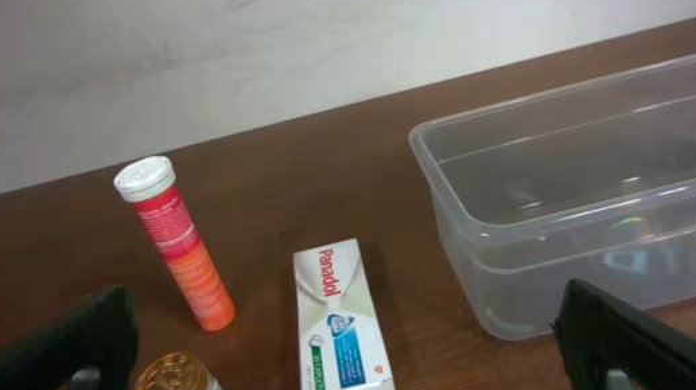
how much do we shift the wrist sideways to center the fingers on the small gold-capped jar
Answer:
left: 0.093 m
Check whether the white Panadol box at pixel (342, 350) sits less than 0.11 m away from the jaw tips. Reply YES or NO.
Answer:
NO
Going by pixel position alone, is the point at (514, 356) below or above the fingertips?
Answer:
below
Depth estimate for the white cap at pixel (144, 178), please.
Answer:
roughly 0.253 m
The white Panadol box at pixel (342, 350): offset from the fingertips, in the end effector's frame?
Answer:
left: 0.004 m / down: 0.145 m / forward: 0.107 m
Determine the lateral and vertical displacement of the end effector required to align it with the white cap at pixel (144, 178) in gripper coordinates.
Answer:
left: 0.119 m / down: 0.053 m
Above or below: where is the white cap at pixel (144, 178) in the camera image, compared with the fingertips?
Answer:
above
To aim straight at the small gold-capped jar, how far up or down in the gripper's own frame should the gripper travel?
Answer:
down: 0.137 m
